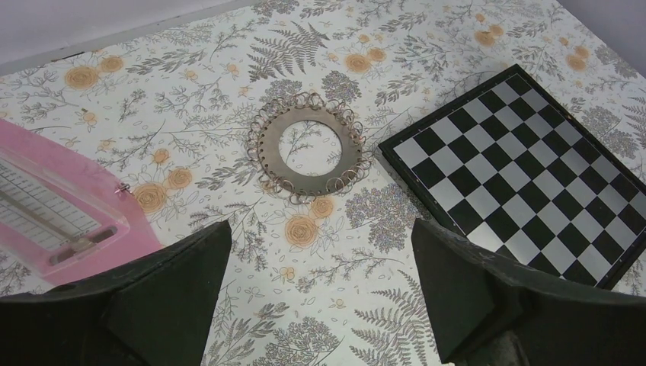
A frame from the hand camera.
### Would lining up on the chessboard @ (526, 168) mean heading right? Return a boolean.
true

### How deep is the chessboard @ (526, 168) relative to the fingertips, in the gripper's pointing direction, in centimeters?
23.3 centimeters

